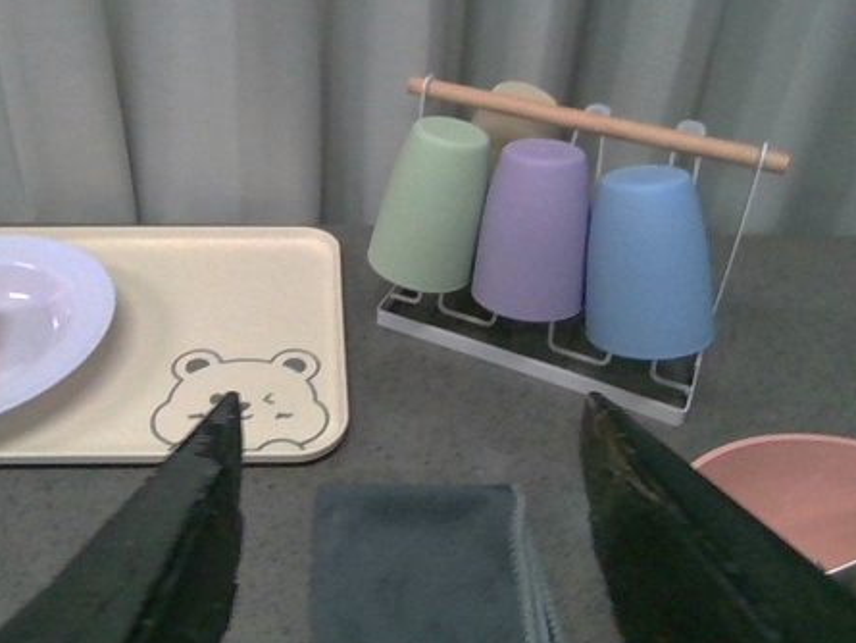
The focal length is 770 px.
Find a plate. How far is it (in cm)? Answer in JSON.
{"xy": [49, 297], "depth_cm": 62.0}
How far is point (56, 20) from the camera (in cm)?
62.2
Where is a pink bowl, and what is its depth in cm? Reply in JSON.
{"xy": [843, 499], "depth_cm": 37.4}
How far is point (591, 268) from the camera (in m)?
0.496
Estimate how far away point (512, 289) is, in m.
0.511
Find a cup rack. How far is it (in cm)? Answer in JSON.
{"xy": [556, 355], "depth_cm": 56.7}
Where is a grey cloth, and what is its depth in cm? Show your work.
Position in the image: (429, 586)
Opposite edges: (312, 589), (545, 589)
Span in the image = 545 - 312 = 233 px
Real span ~ 12.0 cm
Distance = focal length * real span / span in the image = 770 * 12.0 / 233 = 39.7 cm
